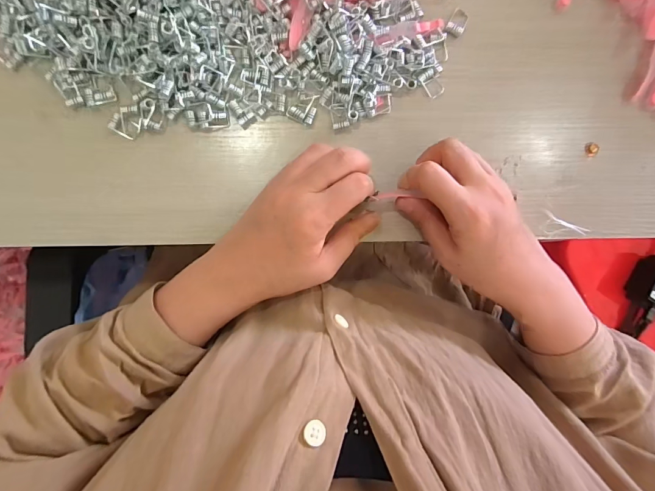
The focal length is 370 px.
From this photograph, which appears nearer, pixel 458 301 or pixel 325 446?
pixel 325 446

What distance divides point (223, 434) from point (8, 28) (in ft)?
1.11

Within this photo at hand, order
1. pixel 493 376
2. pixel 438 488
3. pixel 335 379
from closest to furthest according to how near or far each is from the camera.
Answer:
pixel 438 488 → pixel 335 379 → pixel 493 376

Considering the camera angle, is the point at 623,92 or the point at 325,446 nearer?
the point at 325,446

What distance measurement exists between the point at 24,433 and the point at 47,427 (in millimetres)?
12

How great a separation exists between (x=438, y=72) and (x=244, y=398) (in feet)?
0.90

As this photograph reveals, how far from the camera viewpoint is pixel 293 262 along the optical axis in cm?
24.5

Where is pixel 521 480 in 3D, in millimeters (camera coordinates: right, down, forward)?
(98, 118, 188)

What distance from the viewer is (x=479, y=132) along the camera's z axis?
296mm

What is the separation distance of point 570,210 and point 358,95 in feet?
0.65

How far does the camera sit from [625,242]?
0.66 m

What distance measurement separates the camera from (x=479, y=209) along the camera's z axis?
231 mm

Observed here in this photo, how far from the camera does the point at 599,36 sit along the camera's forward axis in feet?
0.97

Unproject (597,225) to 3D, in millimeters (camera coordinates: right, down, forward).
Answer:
(223, -17, 291)

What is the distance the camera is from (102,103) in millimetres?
293

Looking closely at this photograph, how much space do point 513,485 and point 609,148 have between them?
0.27 metres

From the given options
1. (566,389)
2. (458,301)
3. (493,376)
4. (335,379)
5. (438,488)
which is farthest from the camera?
(458,301)

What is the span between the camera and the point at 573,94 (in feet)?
0.97

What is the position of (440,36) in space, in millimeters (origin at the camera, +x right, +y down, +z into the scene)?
(92, -171, 285)

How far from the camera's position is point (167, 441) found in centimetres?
19.5

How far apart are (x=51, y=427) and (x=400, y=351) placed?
0.760 feet

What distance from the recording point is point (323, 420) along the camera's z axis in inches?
7.62

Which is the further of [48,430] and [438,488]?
[48,430]
